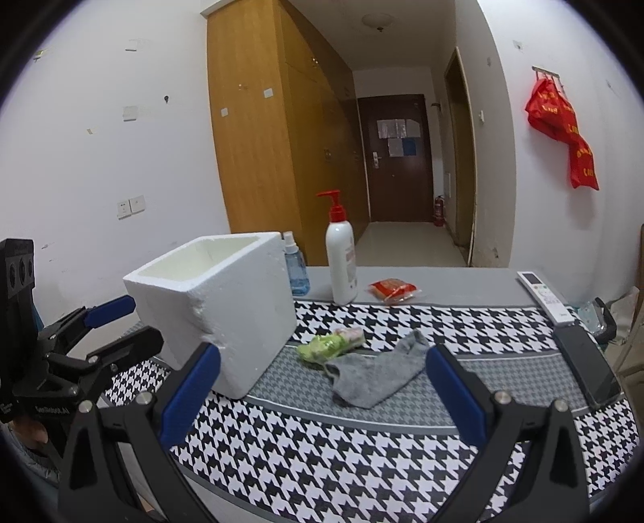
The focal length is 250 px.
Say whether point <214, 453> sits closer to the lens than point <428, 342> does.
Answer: yes
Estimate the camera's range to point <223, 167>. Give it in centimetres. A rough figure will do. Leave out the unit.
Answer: 153
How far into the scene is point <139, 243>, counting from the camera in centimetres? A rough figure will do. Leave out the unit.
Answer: 103
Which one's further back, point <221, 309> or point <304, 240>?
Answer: point <304, 240>
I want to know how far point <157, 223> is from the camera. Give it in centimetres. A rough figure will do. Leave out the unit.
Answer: 113
